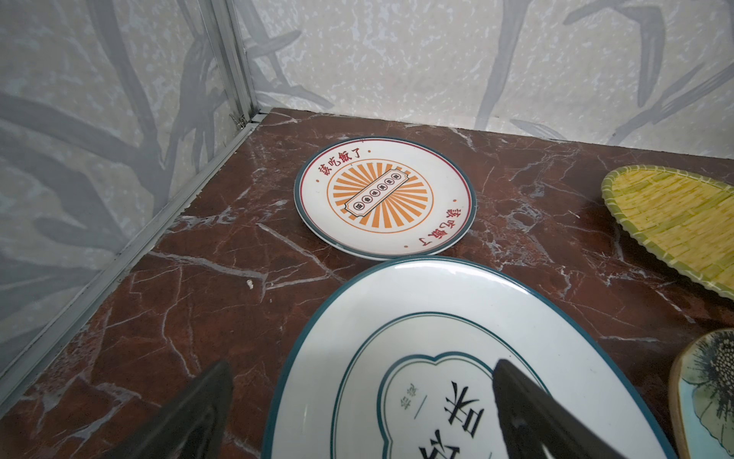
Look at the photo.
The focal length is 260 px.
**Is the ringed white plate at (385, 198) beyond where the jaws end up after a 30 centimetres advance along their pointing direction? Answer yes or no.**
no

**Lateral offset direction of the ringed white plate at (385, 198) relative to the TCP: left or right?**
Right.

